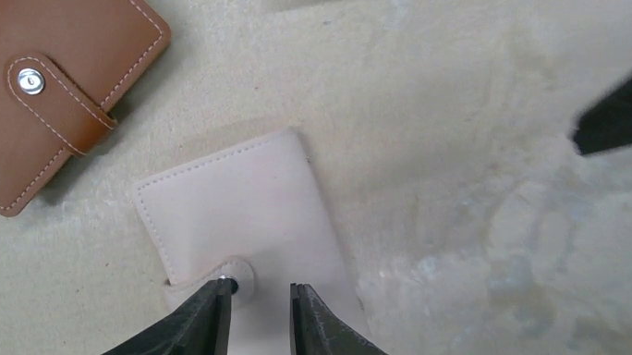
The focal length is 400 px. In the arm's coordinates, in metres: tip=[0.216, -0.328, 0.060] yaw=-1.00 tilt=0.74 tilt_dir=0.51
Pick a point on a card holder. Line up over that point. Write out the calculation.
Card holder: at (8, 73)
Where the gripper would land: (258, 266)
Offset right in the picture ≈ -0.095 m
Offset up in the picture ≈ 0.081 m
Picture right, in the arm's axes = (cos(yaw), sin(yaw)) = (cos(-1.00), sin(-1.00)) = (0.540, -0.841)
Picture up, in the arm's axes = (-sin(yaw), cos(yaw)) = (0.841, 0.540)
Move = offset right × picture right + offset up × picture up = -0.095 × (0.540, -0.841) + 0.081 × (0.841, 0.540) = (0.017, 0.124) m
Goal = tip + move = (0.216, -0.328) + (0.017, 0.124) = (0.233, -0.204) m
Distance to move = √(0.017² + 0.124²) = 0.125 m
Already lined up (within 0.02 m)? 0.125 ≥ 0.02, so no
